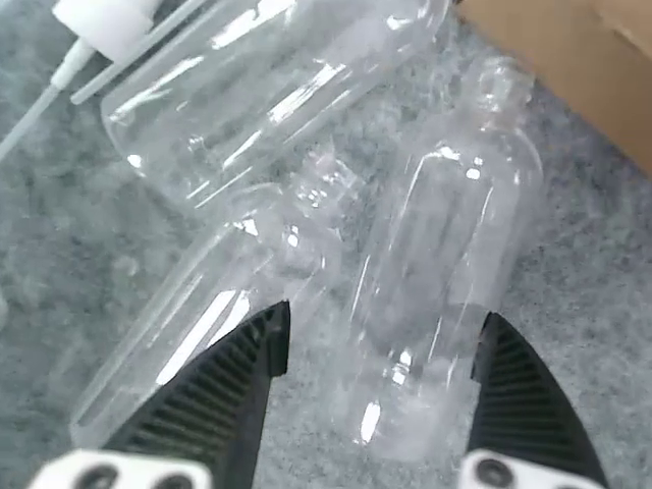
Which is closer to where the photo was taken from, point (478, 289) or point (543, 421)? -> point (543, 421)
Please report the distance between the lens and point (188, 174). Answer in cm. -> 16.5
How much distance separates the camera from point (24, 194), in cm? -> 17.0
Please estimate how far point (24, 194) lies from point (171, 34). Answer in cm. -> 8.0
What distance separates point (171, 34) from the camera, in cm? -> 15.8
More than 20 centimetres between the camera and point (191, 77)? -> Nope
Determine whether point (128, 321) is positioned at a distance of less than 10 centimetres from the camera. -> Nope
